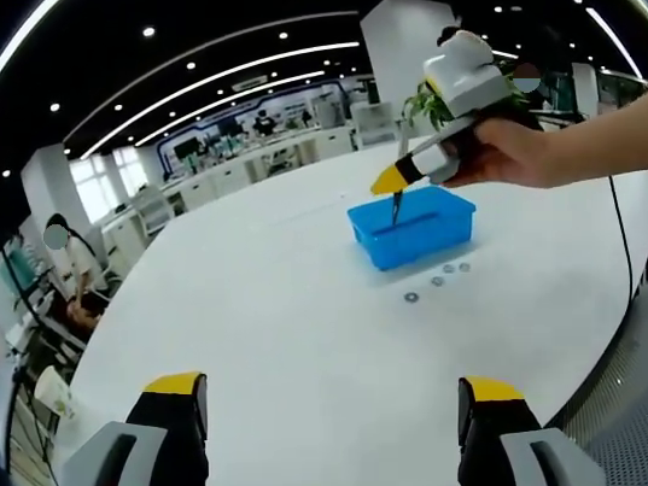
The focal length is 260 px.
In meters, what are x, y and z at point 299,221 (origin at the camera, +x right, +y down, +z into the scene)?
(-0.053, -0.048, 0.560)

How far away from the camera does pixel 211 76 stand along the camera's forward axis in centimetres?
356.6

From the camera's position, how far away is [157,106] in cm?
377.2

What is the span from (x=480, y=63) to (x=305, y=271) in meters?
0.346

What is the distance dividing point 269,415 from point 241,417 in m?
0.030

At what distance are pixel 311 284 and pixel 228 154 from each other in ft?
17.770

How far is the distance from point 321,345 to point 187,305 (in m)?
0.267

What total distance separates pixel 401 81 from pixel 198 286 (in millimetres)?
3440

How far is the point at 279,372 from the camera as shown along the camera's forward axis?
0.233 meters

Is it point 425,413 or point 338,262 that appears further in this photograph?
point 338,262

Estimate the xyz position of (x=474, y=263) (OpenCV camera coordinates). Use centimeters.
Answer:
(19.6, 2.5, 29.1)

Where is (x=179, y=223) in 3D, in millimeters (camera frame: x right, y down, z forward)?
(-588, -84, 917)

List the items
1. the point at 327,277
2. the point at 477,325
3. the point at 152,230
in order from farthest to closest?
1. the point at 152,230
2. the point at 327,277
3. the point at 477,325

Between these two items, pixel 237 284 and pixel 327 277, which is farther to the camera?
pixel 237 284

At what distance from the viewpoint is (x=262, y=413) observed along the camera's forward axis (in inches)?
7.60

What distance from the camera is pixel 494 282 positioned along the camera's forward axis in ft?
0.825

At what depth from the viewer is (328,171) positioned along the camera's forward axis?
2.963ft

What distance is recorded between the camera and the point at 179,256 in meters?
0.602

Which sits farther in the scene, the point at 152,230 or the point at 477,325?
the point at 152,230

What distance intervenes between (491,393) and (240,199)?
0.946 meters

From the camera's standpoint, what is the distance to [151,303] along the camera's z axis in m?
0.425

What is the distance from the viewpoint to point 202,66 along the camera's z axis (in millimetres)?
3287

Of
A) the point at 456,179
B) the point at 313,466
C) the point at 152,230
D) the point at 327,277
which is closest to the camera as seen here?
the point at 313,466
